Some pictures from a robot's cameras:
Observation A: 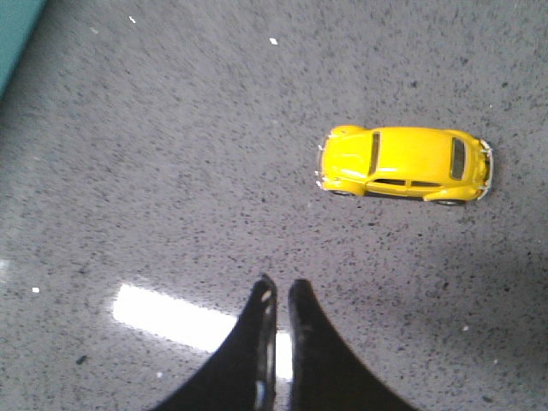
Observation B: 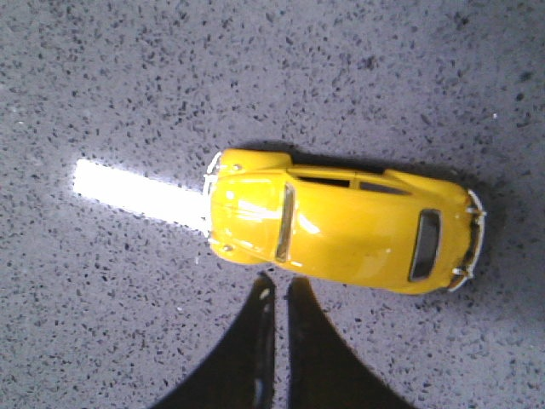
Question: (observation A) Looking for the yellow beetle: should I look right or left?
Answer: Right

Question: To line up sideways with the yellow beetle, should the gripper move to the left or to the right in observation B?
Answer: Right

